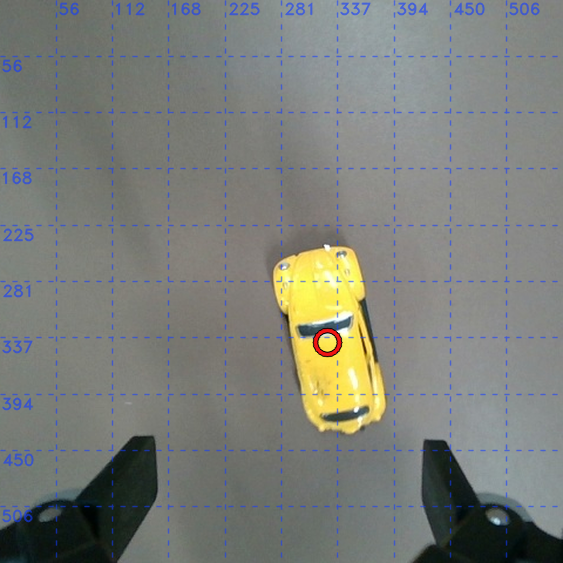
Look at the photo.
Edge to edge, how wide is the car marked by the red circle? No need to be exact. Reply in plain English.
Roughly 43 millimeters.

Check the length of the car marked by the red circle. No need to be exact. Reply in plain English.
Maybe 104 millimeters.

